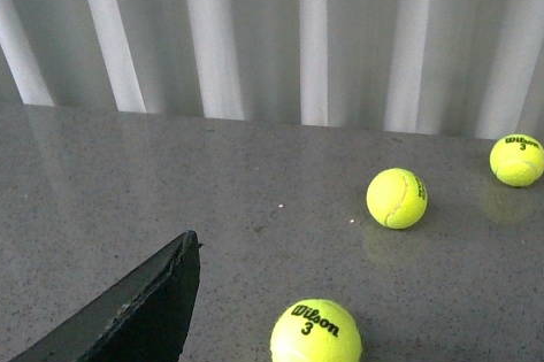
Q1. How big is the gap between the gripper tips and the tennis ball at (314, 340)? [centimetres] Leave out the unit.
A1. 25.3

